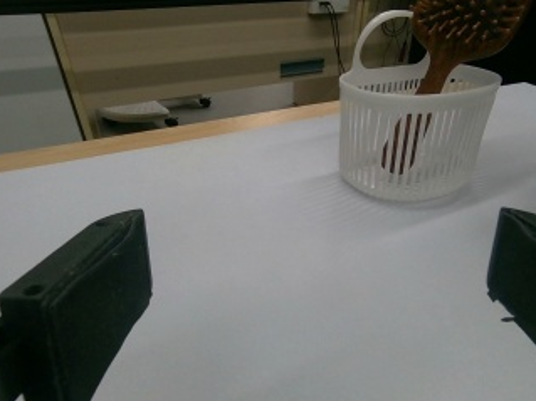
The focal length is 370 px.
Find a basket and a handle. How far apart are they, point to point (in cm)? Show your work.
Basket: pixel (410, 135), depth ≈ 27.4 cm
Handle: pixel (373, 22), depth ≈ 31.5 cm
Difference across the image ≈ 10.7 cm
Depth difference = 31.5 − 27.4 = 4.1 cm
Total distance = √(difference across the image² + depth difference²) = √(10.7² + 4.1²) = 11.5 cm
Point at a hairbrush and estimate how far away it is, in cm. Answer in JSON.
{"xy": [466, 29], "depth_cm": 28.3}
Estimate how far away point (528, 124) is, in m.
0.459
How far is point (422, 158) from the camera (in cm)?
28.5
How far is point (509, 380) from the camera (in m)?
0.185
